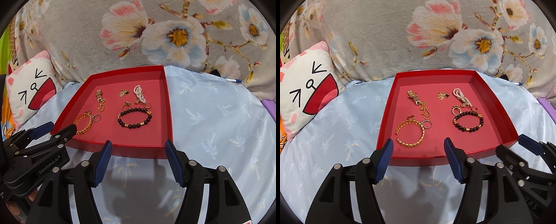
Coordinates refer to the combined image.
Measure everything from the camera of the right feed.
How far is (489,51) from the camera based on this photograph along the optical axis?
275 mm

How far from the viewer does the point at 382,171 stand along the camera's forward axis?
75 mm

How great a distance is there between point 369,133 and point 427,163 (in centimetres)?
14.3

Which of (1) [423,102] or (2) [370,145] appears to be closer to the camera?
(2) [370,145]

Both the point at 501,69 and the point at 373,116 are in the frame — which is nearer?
the point at 373,116

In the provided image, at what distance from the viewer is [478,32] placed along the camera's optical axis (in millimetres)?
233

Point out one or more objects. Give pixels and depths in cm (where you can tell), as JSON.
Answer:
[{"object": "small gold charm", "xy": [443, 95], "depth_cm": 27.8}, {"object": "red tray", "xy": [495, 103], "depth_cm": 19.5}, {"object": "floral grey blanket", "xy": [435, 34], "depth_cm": 27.1}, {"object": "gold watch", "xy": [413, 96], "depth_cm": 26.8}, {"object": "pearl strand", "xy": [461, 95]}, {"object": "black bead bracelet", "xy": [468, 121]}]

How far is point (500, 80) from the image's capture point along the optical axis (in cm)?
32.0

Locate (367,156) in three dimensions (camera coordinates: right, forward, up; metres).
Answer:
(-0.098, 0.174, -0.085)

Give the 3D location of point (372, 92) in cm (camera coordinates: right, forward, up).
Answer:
(-14.9, 31.7, 6.3)

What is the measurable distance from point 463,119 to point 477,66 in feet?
0.863

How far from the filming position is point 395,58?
351 mm

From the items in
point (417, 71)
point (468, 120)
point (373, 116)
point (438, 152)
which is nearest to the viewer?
point (438, 152)

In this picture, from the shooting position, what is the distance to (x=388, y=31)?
266 millimetres

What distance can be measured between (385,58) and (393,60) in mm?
33

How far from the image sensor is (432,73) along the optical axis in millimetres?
293

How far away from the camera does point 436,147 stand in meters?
0.183

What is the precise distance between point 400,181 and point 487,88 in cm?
27.8
